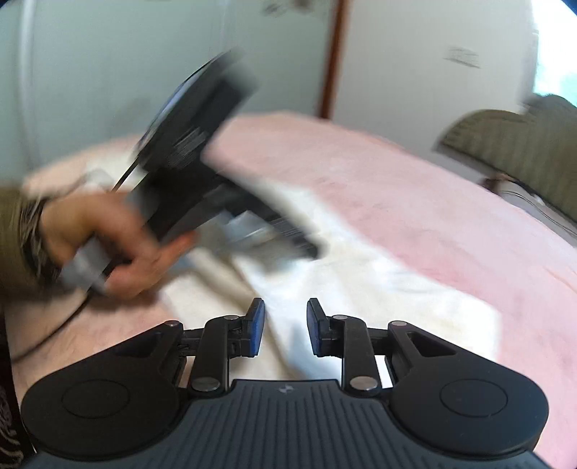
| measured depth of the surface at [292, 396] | 54 millimeters. |
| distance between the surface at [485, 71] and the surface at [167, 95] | 1514 millimeters. |
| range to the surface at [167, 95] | 868 millimeters. |
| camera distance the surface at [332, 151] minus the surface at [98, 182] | 226 millimeters. |
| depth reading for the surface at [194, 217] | 177 millimeters. |
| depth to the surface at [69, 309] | 163 millimeters. |
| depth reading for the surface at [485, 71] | 889 millimeters. |
